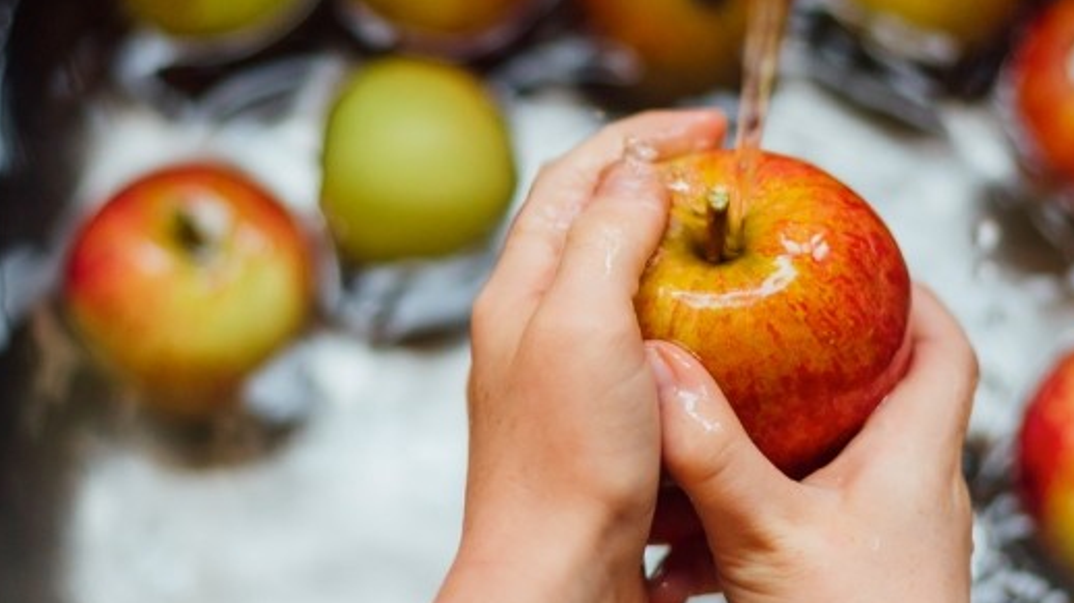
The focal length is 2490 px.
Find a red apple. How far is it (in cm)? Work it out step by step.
Location: (782, 299)
Opposite edges: (703, 154), (849, 436)
Size in pixels = sqrt((849 - 703)**2 + (436 - 154)**2) = 318 px
Real size ~ 6.7 cm
Distance = focal length * real size / size in pixels = 2490 * 6.7 / 318 = 52.5 cm
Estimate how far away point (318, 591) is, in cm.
65.4
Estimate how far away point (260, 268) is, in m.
0.65
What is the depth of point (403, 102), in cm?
66.2
